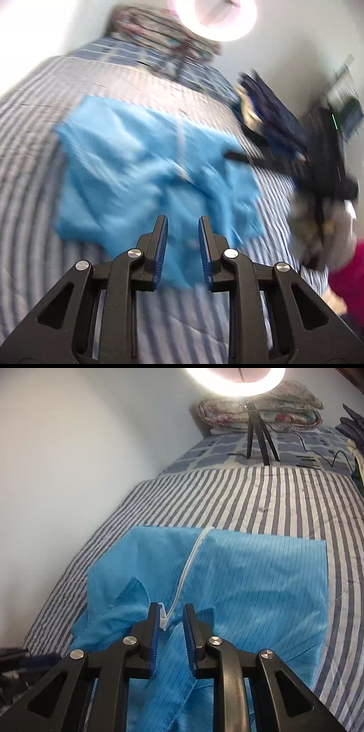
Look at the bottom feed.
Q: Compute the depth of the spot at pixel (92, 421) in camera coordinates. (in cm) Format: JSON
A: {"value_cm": 39.6}
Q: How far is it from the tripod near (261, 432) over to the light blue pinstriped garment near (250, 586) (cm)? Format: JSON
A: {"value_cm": 40.8}
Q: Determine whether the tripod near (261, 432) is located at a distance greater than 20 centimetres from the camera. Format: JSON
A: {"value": true}
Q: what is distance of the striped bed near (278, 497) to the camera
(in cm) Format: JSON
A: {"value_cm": 28.4}
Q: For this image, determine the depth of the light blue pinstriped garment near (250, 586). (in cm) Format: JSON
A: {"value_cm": 16.7}
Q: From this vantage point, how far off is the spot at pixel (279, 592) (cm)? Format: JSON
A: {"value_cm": 15.3}
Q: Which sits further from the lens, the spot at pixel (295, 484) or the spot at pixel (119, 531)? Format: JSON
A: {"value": "spot at pixel (119, 531)"}
